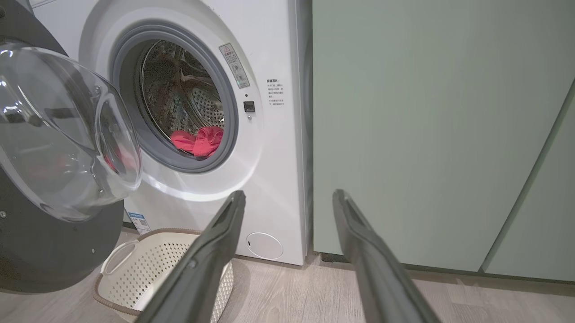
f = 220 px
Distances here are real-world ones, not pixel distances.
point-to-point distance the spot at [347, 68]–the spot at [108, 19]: 20.4 inches
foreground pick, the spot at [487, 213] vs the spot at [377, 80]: The spot at [377, 80]
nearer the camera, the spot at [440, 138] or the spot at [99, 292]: The spot at [440, 138]
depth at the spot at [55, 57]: 12.3 inches
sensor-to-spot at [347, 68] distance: 15.5 inches
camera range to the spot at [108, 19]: 17.7 inches
